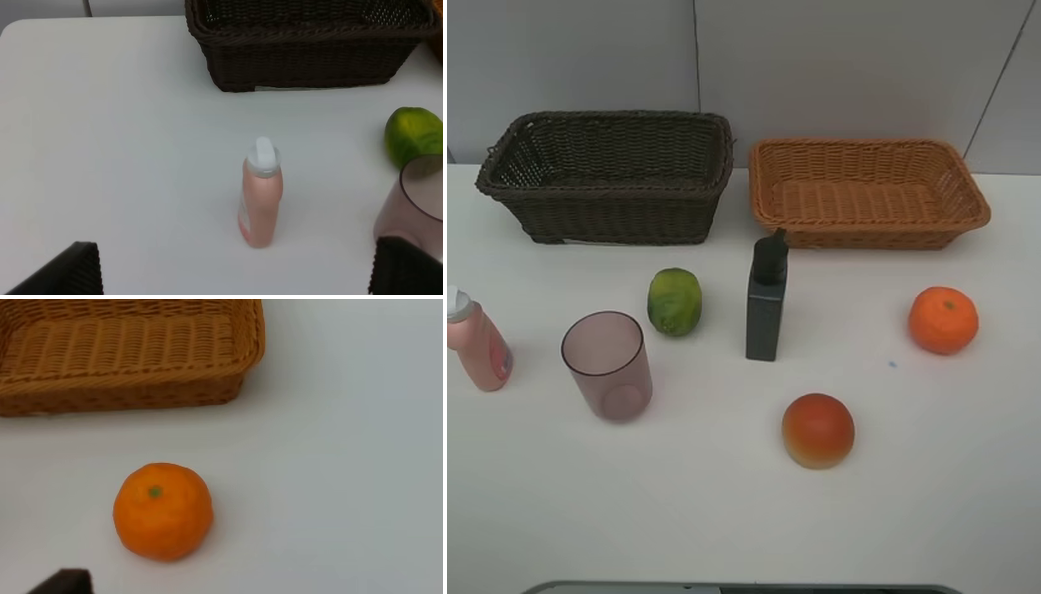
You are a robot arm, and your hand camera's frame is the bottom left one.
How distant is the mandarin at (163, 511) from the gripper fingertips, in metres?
0.307 metres

